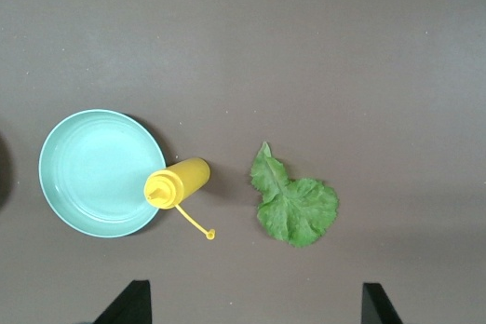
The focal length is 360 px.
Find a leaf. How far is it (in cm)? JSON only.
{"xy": [296, 211], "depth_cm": 55.7}
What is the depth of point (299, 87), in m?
0.541
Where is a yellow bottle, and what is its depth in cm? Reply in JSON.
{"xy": [170, 185], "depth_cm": 41.5}
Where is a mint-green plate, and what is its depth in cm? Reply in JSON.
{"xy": [98, 158], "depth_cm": 56.1}
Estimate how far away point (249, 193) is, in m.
0.567
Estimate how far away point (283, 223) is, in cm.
55.5
